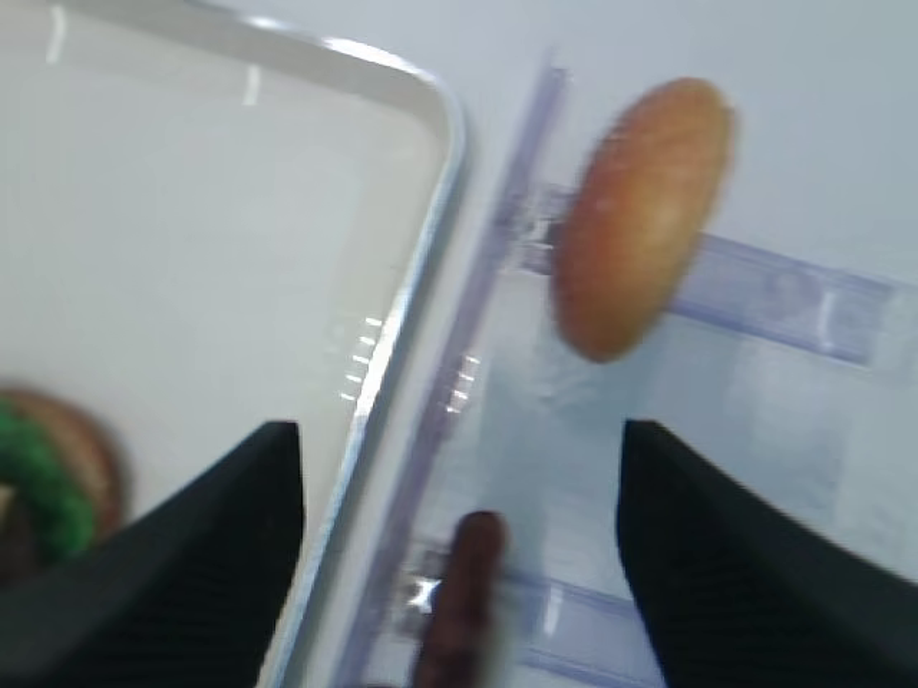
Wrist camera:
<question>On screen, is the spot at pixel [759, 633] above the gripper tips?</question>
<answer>No.</answer>
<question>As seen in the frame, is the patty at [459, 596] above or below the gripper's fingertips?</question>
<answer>Below.</answer>
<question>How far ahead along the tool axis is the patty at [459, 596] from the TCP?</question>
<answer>3.6 inches.</answer>
